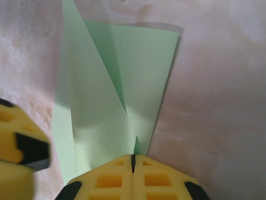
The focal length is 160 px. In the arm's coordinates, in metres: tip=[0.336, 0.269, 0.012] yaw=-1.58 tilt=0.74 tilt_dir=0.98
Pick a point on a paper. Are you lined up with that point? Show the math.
Paper: at (108, 83)
Going straight down, the gripper lands at: (136, 162)
Error right in the picture ≈ -0.021 m
Error up in the picture ≈ 0.046 m
Picture right, in the arm's axes = (cos(yaw), sin(yaw)) = (cos(-1.58), sin(-1.58)) = (-0.009, -1.000)
Picture up, in the arm's axes = (-sin(yaw), cos(yaw)) = (1.000, -0.009)
Move = error right * picture right + error up * picture up = -0.021 * (-0.009, -1.000) + 0.046 * (1.000, -0.009) = (0.046, 0.021) m
New position = tip + move = (0.336, 0.269) + (0.046, 0.021) = (0.382, 0.290) m
Length of the move = sqrt(0.046^2 + 0.021^2) = 0.051 m
Lined up (within 0.02 m)? 0.051 >= 0.02, so no
